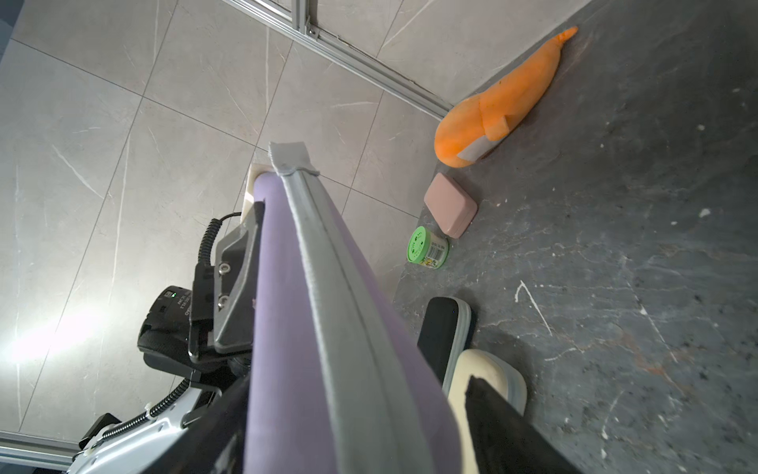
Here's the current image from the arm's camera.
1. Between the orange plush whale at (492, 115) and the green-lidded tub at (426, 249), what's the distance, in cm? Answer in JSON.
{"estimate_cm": 22.1}
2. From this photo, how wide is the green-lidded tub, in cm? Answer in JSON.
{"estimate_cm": 7.7}
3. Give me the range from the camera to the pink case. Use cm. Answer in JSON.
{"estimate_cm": 48.0}
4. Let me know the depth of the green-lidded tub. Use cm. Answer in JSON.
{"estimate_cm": 47.7}
